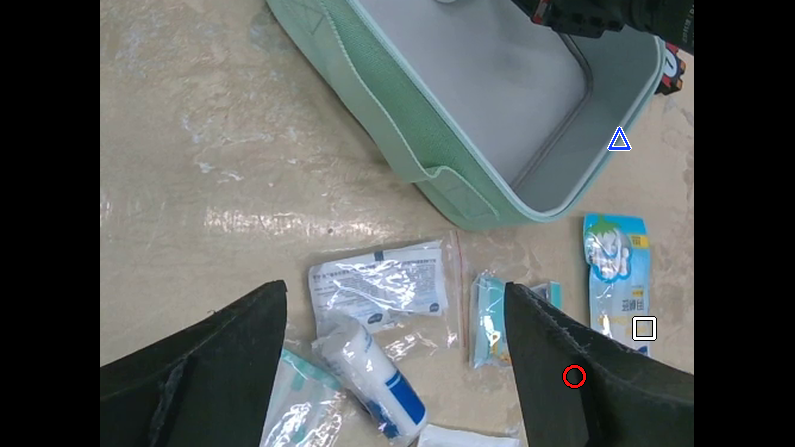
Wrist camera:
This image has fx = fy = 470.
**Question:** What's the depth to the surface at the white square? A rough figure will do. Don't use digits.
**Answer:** Four hundred twenty-seven millimetres

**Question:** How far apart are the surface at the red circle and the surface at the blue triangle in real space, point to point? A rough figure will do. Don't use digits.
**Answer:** Two hundred ninety-four millimetres

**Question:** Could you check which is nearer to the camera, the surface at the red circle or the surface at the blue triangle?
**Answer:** The surface at the red circle

